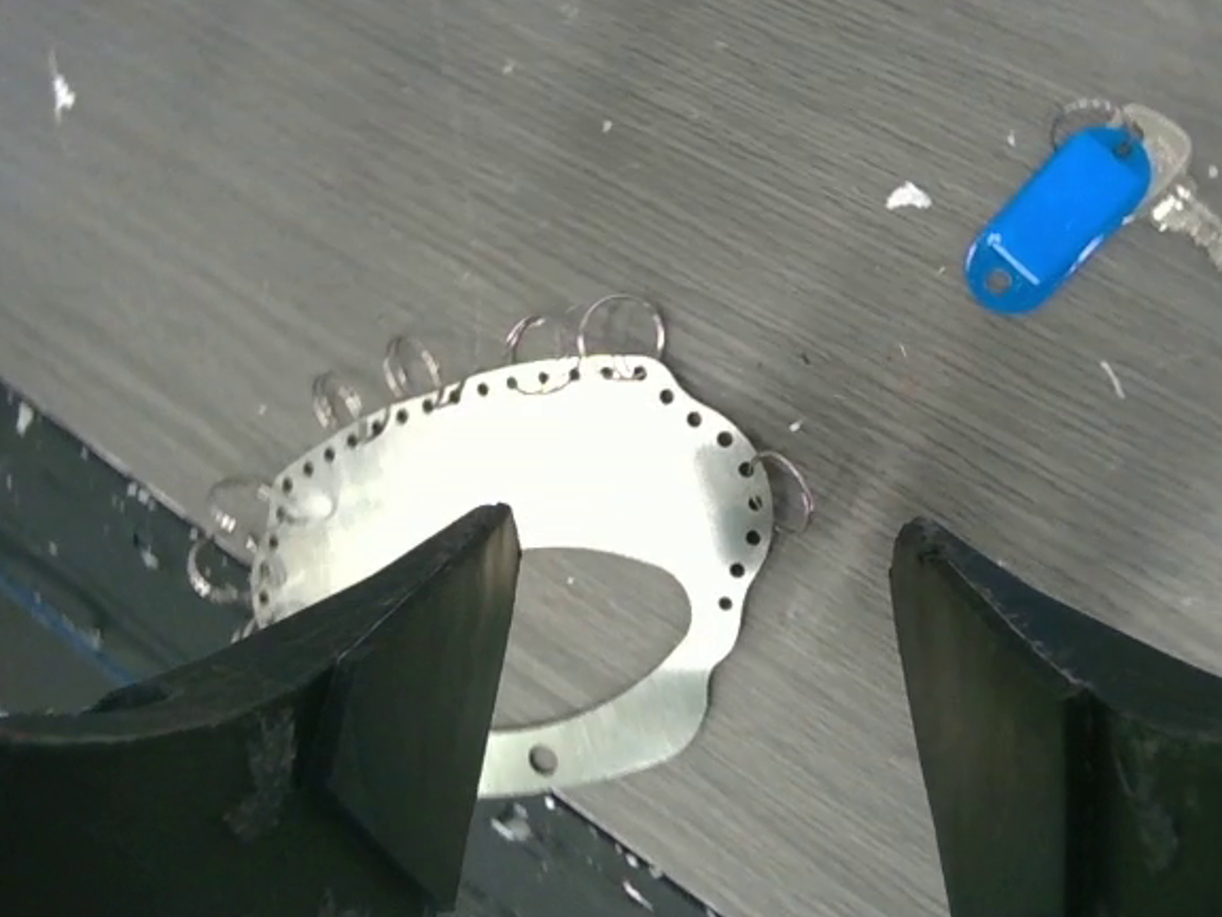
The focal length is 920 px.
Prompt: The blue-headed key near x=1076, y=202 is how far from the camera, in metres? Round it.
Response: Approximately 0.21 metres.

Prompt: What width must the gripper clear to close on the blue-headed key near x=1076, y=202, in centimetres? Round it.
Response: Approximately 2 centimetres.

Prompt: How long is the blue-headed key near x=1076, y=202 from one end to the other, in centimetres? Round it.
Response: Approximately 5 centimetres.

